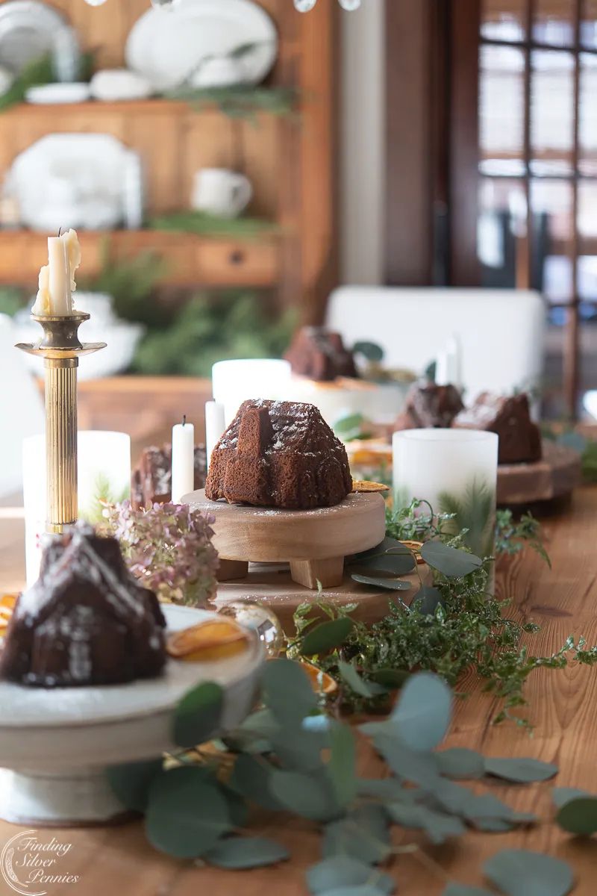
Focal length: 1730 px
### Let me check the distance from the chocolate bundt cake at (x=278, y=458) to the round wooden pedestal stand at (x=295, y=554). Give it in m. Digits only.
0.08

### Please report the distance between the lens and the white pillar candle at (x=90, y=476). Give it in m. Digits only.
1.59

### what is distance of the chocolate bundt cake at (x=278, y=458) to the camera
Give it in m. Digits only.
1.45

### Nearer to camera: the white plate at (x=81, y=176), or the white taper candle at (x=183, y=460)?
white taper candle

### depth from camera for the round wooden pedestal stand at (x=295, y=554)
Give it in m. Digits only.
1.43

### From the camera's point of view, is the brass candlestick or the point at (x=322, y=170) farther away?
point at (x=322, y=170)

### Compare the point at (x=52, y=641) with the point at (x=558, y=104): which one is closer to the camera?
point at (x=52, y=641)

### How far is the white taper candle at (x=183, y=460) from the brass candlestick at (x=61, y=411) (m)? Digits only.
0.32

